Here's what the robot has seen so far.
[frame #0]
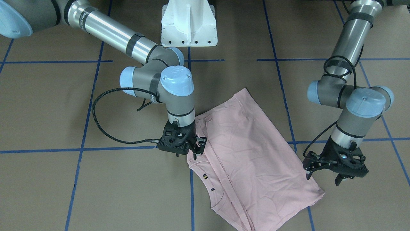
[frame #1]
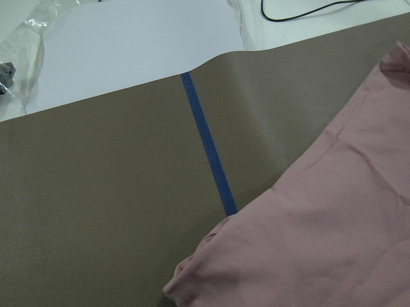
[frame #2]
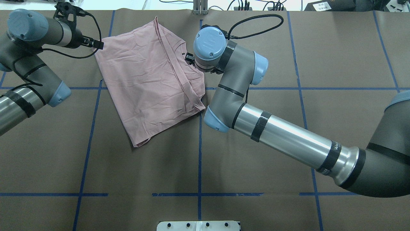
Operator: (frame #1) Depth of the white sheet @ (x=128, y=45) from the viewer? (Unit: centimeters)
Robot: 49.7
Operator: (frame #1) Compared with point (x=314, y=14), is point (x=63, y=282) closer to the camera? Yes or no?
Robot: yes
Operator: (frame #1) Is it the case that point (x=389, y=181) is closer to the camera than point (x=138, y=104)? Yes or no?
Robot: yes
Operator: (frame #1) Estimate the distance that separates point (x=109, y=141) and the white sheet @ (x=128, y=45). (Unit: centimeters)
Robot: 26.8
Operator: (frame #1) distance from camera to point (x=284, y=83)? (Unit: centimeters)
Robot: 30.8
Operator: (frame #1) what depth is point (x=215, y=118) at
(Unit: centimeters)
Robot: 29.4
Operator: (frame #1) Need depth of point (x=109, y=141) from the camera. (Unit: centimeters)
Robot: 29.3
